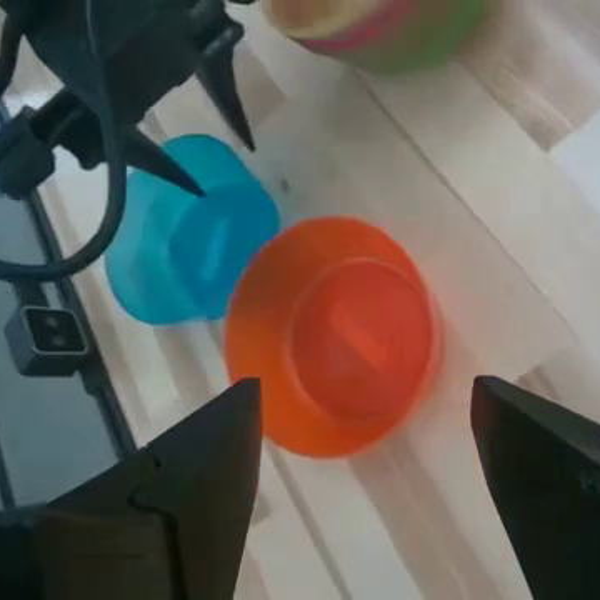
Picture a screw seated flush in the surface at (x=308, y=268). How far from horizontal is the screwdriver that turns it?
19 deg

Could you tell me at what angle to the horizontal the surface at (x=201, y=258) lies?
2 deg

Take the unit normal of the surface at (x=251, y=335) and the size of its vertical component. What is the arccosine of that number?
78 deg

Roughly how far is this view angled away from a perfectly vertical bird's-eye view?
33 deg

